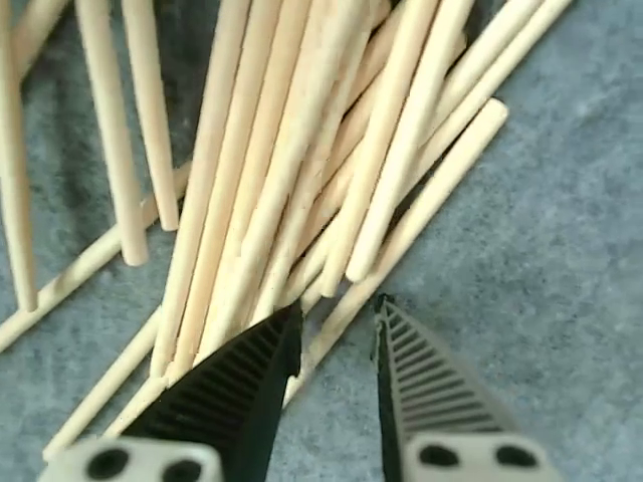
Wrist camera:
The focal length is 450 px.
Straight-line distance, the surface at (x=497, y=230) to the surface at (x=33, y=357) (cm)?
14.1 cm.
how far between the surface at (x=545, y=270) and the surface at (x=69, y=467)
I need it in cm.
11.2 cm.
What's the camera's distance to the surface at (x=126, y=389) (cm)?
14.2 cm.
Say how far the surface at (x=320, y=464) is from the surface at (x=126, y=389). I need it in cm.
6.8 cm.
